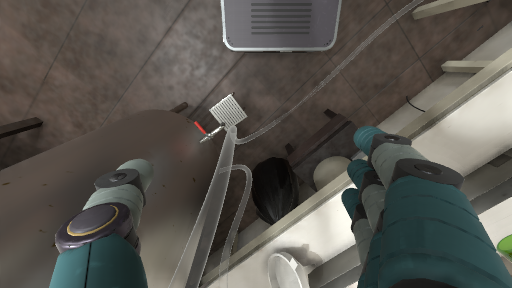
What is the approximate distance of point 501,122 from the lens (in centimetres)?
40.7

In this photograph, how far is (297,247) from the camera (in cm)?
54.9

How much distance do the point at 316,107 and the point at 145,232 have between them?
1186mm

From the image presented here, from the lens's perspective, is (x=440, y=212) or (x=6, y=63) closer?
(x=440, y=212)

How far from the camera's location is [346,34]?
1.125m

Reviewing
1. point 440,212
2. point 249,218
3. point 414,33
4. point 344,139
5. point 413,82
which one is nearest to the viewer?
point 440,212

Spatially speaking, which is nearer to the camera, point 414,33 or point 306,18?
point 306,18

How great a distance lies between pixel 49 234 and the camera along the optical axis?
1.019ft

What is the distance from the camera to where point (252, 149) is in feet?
4.641

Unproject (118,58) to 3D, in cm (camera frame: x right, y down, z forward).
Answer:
(-84.2, -52.4, 115.4)

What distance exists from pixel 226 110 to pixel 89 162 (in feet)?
2.295

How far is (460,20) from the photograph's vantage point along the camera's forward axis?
110.7 centimetres

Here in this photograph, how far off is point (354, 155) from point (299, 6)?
2.578ft

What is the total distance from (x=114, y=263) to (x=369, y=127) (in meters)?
0.209

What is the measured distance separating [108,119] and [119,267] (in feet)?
5.136

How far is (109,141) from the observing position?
57.6 cm

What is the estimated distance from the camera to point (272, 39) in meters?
0.883

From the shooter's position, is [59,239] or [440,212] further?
[59,239]

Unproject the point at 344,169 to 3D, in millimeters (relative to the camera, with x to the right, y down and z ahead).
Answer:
(420, 121, 894)

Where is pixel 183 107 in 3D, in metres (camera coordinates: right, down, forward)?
(-0.456, -0.230, 1.185)

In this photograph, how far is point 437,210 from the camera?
0.070 m

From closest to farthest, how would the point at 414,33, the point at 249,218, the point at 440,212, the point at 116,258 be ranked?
the point at 440,212 < the point at 116,258 < the point at 414,33 < the point at 249,218

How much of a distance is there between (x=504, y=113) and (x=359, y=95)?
92.5 cm
